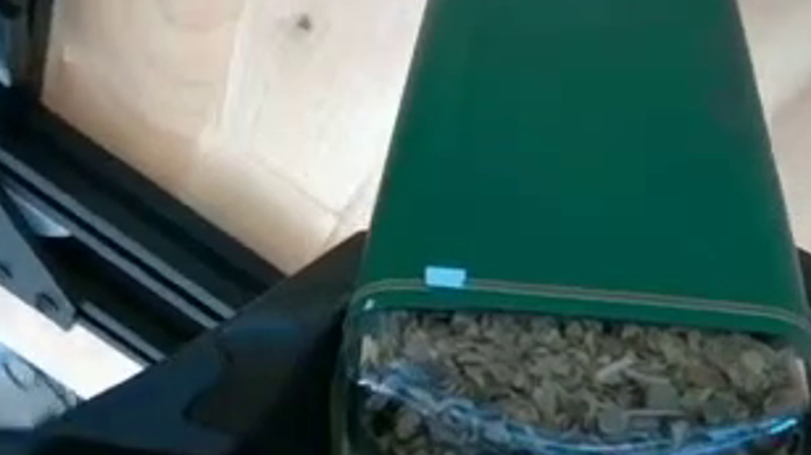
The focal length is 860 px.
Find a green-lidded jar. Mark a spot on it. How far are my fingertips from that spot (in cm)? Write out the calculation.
Where the fingertips would meet: pixel (563, 279), depth ≈ 11.0 cm
Green-lidded jar: pixel (585, 411), depth ≈ 6.6 cm
Forward = object depth - fingertip depth = 6.6 - 11.0 = -4.4 cm
Right of the fingertips ≈ -0.2 cm
Down from the fingertips ≈ 0.3 cm
Straight-line distance = √(forward² + right² + down²) = √((-4.4)² + (-0.2)² + 0.3²) = 4.4 cm
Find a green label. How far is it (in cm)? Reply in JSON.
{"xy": [577, 198], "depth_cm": 7.9}
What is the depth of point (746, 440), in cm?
6.5
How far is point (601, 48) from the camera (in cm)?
9.7
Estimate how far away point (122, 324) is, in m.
0.293
